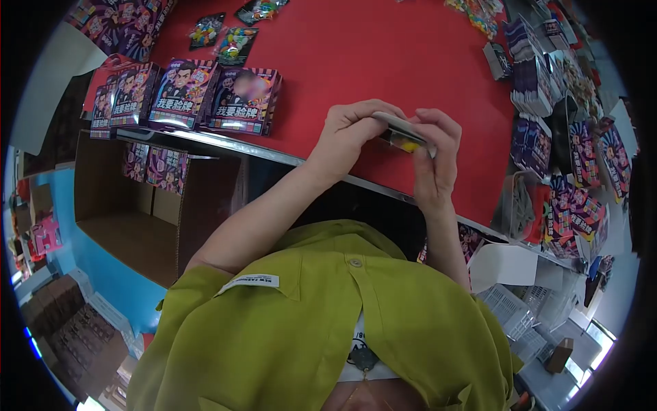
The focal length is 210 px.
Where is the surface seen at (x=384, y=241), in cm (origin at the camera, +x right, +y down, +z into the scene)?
(10.1, 6.0, 34.2)

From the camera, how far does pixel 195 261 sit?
0.798 ft

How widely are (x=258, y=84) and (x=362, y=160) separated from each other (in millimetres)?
215

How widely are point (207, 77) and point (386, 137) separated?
235 millimetres

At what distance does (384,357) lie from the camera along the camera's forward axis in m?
0.144

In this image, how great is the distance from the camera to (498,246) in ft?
2.238

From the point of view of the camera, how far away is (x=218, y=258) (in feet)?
0.787

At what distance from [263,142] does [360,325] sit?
275 mm

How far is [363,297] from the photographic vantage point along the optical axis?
0.175m

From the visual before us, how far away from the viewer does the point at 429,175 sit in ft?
0.655

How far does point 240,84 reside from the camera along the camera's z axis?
240 mm

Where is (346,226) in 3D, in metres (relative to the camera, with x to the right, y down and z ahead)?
(0.034, 0.032, 0.333)

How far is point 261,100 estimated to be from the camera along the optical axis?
0.247 m

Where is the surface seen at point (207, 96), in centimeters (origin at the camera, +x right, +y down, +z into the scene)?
(-15.3, -14.4, 21.8)

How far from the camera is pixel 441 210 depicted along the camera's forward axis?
229 mm
